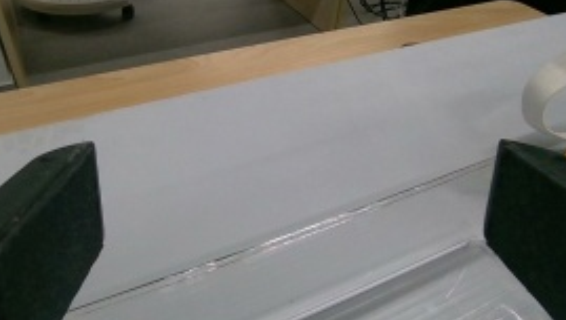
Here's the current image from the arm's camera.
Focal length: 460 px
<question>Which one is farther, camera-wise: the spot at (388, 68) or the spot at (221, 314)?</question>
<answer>The spot at (388, 68)</answer>
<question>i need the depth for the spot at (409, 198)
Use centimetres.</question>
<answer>33.2 cm</answer>
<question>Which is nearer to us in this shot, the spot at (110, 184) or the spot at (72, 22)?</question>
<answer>The spot at (110, 184)</answer>
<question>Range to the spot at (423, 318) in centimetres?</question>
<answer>26.3 cm</answer>
